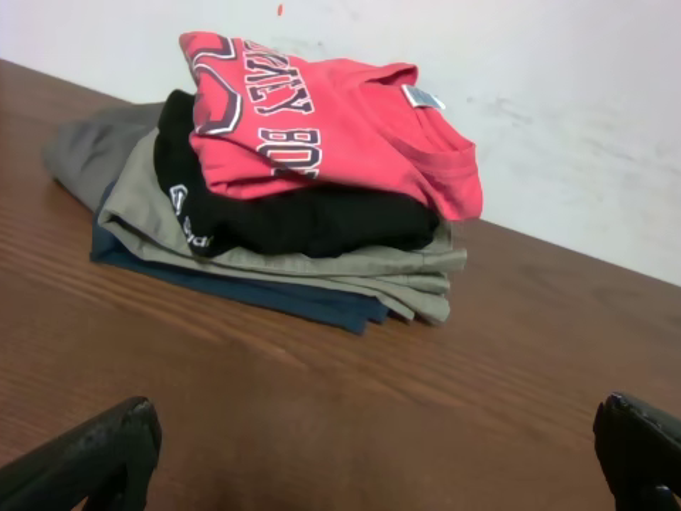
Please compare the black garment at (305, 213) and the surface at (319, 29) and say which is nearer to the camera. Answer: the black garment at (305, 213)
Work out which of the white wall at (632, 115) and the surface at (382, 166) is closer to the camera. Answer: the surface at (382, 166)
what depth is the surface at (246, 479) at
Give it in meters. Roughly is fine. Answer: 0.25 meters
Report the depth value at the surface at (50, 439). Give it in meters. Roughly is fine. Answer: 0.24 meters
